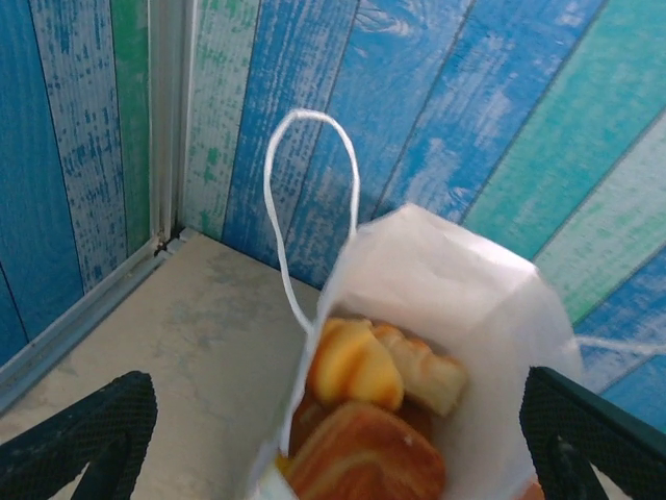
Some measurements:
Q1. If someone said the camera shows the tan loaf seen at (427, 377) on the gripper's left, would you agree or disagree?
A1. disagree

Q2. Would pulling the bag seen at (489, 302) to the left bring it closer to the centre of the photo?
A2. yes

